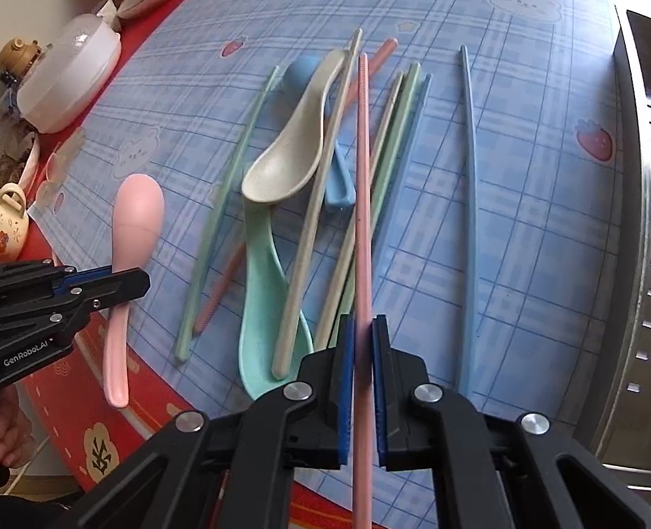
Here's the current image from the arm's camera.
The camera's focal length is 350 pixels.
**Does the green spoon located at [261, 311] or the blue spoon located at [306, 74] sit farther from the camera?**
Looks like the blue spoon.

**What's the camera's distance to the blue chopstick located at [472, 198]?**
Roughly 0.166 metres from the viewpoint.

**Seen from the camera, which is farther off, the red cloth located at [96, 424] or the cream spoon located at [288, 158]?**
That's the red cloth.

**Quick sanity check: the point at [226, 359] more than 0.1 metres out from the camera?**
yes

**For this image, determine the depth of the point at [518, 255].**
The depth is 0.150 metres.

**what depth is the point at [405, 77] at**
About 0.204 metres.

**Estimate the real-world distance between the cream spoon located at [288, 158] and the green spoon located at [261, 311].**
~0.083 metres

**how far is it the red cloth located at [96, 424] to the blue spoon located at [306, 74]**
0.307 metres or so.

